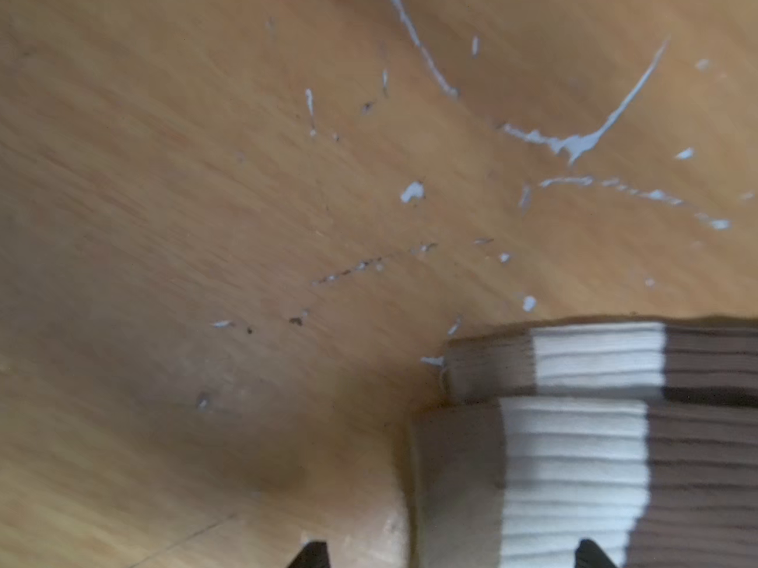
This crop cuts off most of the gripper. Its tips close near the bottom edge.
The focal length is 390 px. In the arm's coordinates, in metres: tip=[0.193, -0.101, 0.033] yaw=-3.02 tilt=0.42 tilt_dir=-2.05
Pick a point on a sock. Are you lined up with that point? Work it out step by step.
Sock: at (749, 366)
Where the gripper would land: (419, 504)
Offset right in the image ≈ 0.118 m
Offset up in the image ≈ 0.035 m
Image right, in the arm's axes = (cos(yaw), sin(yaw)) = (cos(-3.02), sin(-3.02)) = (-0.993, -0.121)
Image up, in the arm's axes = (-sin(yaw), cos(yaw)) = (0.121, -0.993)
Move = offset right · image right + offset up · image up = 0.118 · (-0.993, -0.121) + 0.035 · (0.121, -0.993) = (-0.113, -0.049) m
Goal = tip + move = (0.193, -0.101) + (-0.113, -0.049) = (0.080, -0.150) m
Length of the move = √((-0.113)² + (-0.049)²) = 0.123 m
Lined up (within 0.02 m)? 0.123 ≥ 0.02, so no
